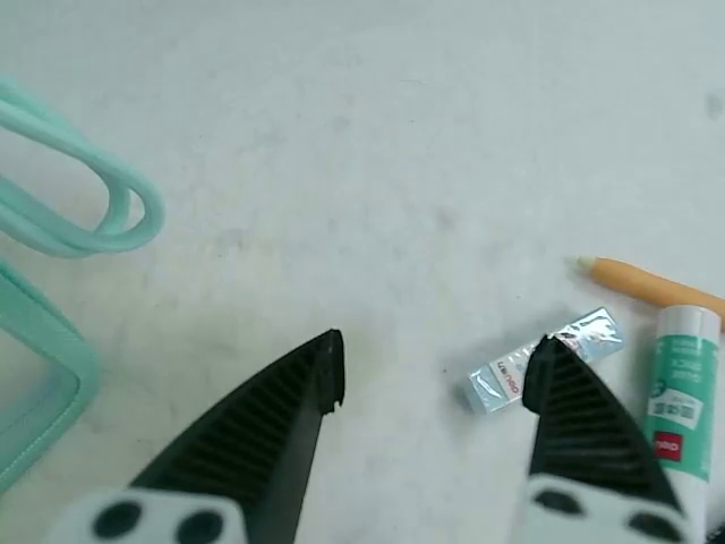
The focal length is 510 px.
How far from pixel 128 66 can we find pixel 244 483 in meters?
0.231

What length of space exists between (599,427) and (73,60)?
275mm

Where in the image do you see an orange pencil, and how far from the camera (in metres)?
(646,285), 0.210 metres

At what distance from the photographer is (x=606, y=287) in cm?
22.2

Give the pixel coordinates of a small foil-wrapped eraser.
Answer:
[506, 374]

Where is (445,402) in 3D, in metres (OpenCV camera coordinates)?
(0.028, 0.051, 0.202)

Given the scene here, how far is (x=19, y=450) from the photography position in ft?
0.581

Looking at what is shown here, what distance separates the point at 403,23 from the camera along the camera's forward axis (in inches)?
10.48

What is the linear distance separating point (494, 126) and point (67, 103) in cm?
19.9

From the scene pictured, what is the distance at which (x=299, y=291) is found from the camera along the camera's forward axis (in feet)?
0.695

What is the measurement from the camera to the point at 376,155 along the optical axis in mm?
234

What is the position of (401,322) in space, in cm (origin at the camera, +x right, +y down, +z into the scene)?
(1.1, 2.1, 21.2)

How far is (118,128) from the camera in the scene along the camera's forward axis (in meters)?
0.233

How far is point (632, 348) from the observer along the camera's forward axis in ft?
0.693

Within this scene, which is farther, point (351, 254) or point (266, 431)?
point (351, 254)

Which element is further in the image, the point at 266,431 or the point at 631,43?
the point at 631,43

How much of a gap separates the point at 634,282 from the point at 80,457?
22.2 centimetres

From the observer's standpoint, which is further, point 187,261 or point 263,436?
point 187,261

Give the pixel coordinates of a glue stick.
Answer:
[680, 391]

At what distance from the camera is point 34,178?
22.2 centimetres
